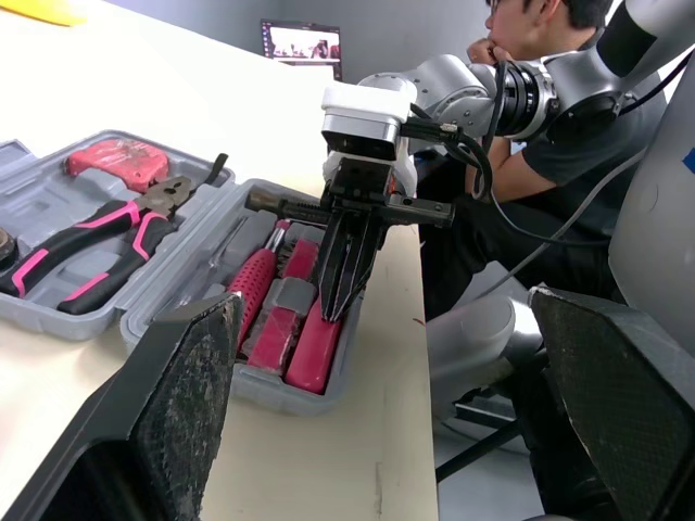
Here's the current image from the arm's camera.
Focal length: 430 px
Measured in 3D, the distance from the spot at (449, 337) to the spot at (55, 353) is 35.2 centimeters.
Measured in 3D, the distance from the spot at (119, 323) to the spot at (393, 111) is 18.2 centimeters.
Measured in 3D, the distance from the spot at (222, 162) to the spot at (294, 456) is 24.2 centimeters.
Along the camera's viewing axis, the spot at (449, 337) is 45.5 centimeters out.
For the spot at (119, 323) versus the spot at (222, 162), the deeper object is the spot at (222, 162).
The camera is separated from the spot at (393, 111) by 20.9 centimeters.
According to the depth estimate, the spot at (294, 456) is 20.9 centimeters from the camera.
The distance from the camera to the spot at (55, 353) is 20.6 centimeters.
